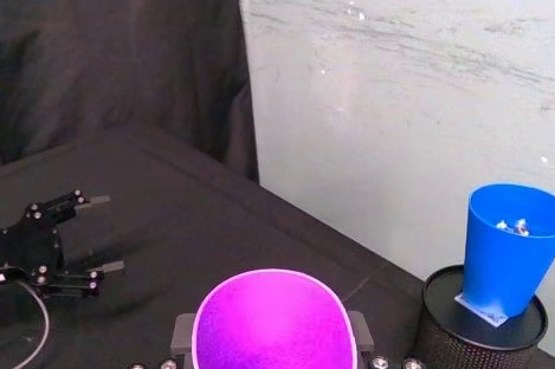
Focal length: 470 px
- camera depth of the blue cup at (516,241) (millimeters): 288
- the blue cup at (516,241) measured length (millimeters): 98
